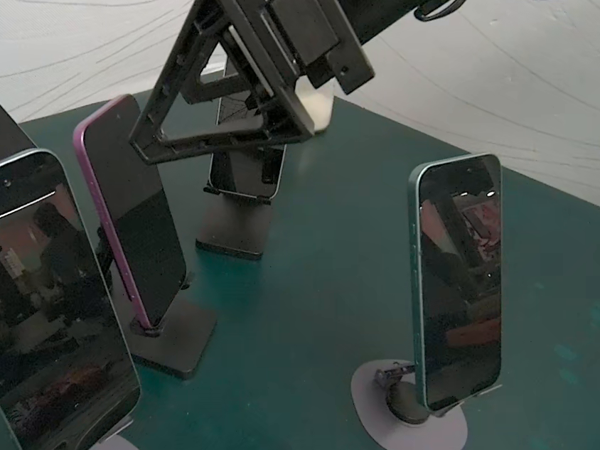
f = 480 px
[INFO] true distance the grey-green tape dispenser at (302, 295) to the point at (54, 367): no grey-green tape dispenser in this image
